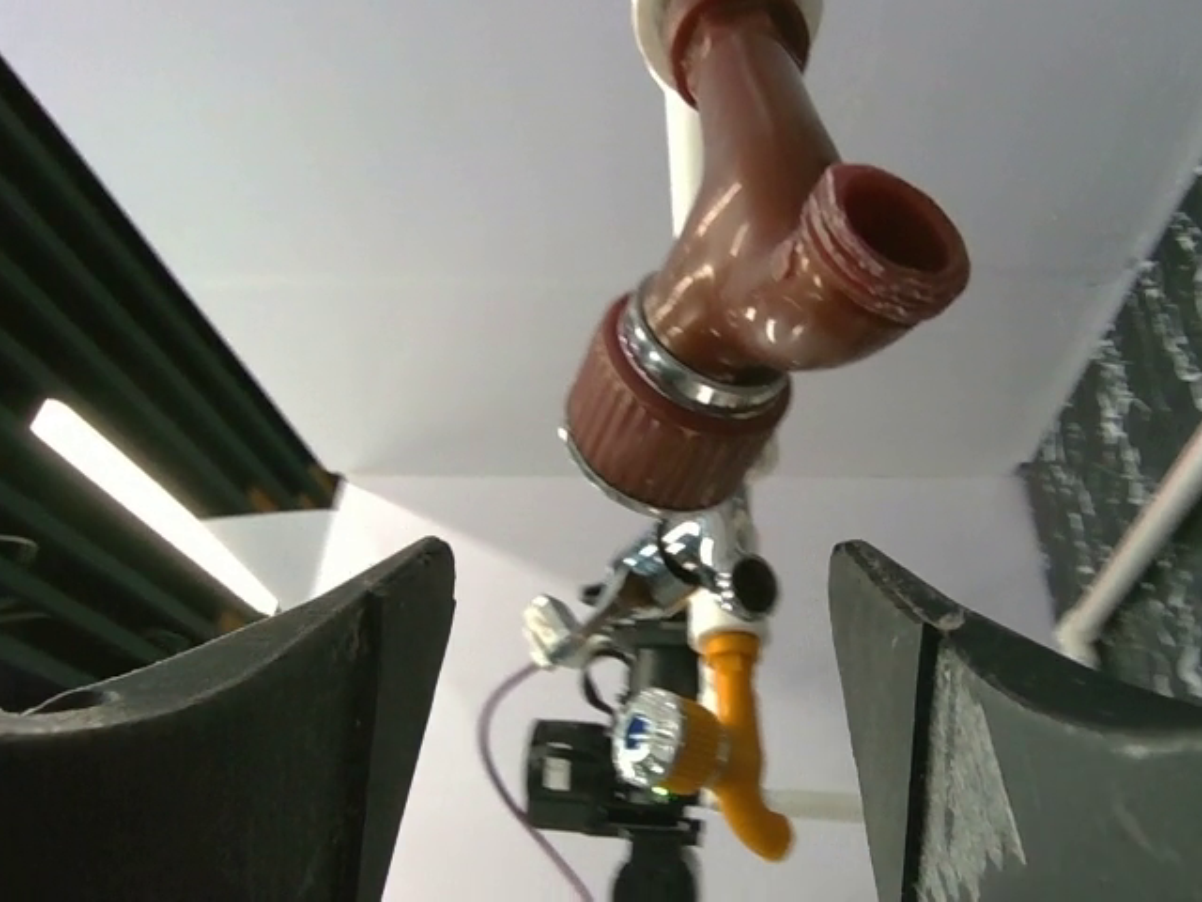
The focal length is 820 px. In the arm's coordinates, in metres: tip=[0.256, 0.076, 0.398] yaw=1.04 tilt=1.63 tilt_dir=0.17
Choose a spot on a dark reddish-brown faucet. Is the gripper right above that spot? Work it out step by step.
Dark reddish-brown faucet: at (816, 262)
Spot straight below the gripper: right of the image
Gap right in the image ≈ -0.060 m
Gap up in the image ≈ -0.039 m
Image right, in the arm's axes = (cos(yaw), sin(yaw)) = (cos(1.04), sin(1.04)) = (0.506, 0.862)
Image up, in the arm's axes = (-sin(yaw), cos(yaw)) = (-0.862, 0.506)
Move = gap right × image right + gap up × image up = -0.060 × (0.506, 0.862) + (-0.039) × (-0.862, 0.506) = (0.003, -0.071) m
Target = tip + move = (0.256, 0.076) + (0.003, -0.071) = (0.259, 0.005) m
Distance to move = √(0.003² + (-0.071)²) = 0.071 m
Lined up (within 0.02 m)? 0.071 ≥ 0.02, so no
